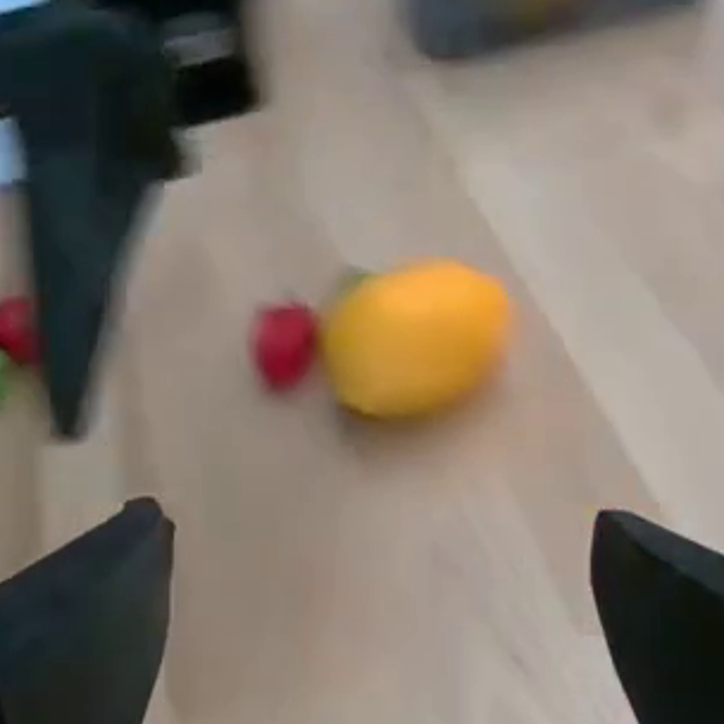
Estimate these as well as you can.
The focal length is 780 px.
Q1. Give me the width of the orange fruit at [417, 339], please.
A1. 3.0 inches

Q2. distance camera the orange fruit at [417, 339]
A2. 11.4 inches

